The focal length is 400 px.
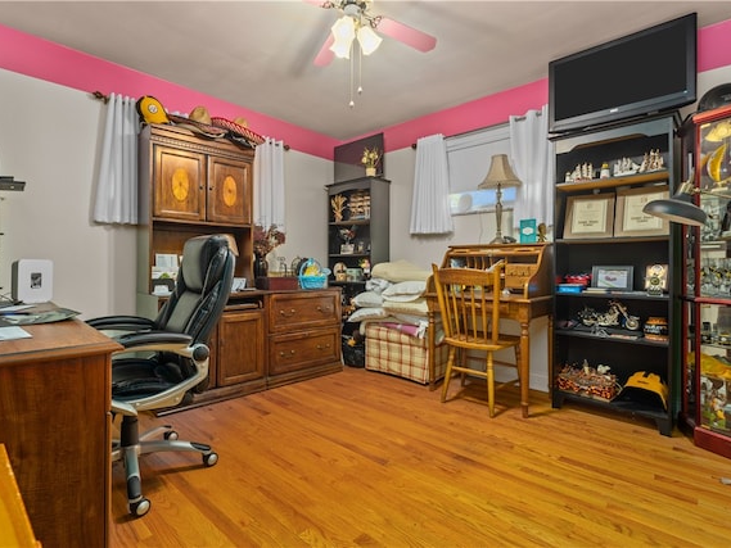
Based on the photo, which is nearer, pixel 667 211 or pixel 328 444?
pixel 667 211

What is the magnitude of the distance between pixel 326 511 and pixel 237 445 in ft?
2.61

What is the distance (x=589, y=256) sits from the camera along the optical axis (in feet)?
9.67

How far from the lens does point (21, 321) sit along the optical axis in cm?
152

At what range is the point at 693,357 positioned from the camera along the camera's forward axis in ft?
8.03

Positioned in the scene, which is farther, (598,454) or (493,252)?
(493,252)

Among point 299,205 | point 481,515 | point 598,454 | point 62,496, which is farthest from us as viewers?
point 299,205

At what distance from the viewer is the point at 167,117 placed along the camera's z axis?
3.00 meters

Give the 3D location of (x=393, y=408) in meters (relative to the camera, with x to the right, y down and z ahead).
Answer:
(0.20, 0.94, 2.76)

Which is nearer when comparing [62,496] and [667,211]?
[62,496]

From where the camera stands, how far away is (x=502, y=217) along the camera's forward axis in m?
3.41

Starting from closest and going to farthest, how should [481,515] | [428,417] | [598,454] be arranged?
[481,515], [598,454], [428,417]

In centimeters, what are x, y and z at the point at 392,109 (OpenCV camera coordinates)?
(26, -159, 382)

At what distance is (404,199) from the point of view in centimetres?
415

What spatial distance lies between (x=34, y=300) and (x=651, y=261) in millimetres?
4090

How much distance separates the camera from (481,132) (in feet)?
11.6

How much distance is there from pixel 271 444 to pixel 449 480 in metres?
0.98

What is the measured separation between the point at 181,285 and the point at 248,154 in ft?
5.45

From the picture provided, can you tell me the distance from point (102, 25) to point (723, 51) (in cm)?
391

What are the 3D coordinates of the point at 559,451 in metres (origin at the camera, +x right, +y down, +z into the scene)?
(1.05, 0.96, 2.14)

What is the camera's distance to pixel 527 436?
2329mm

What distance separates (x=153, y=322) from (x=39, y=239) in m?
1.33

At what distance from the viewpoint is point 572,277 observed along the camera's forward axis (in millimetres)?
2859
